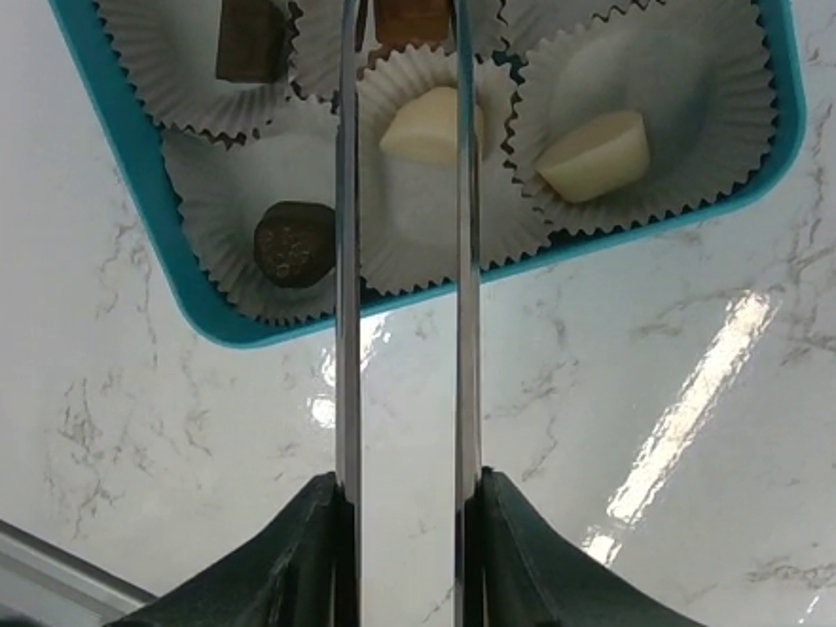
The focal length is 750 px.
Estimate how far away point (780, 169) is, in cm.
19.0
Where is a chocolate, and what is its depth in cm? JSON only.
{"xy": [294, 235], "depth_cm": 25.6}
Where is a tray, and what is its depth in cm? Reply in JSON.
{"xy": [129, 129], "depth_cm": 22.8}
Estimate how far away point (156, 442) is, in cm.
31.7
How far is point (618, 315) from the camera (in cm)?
26.5
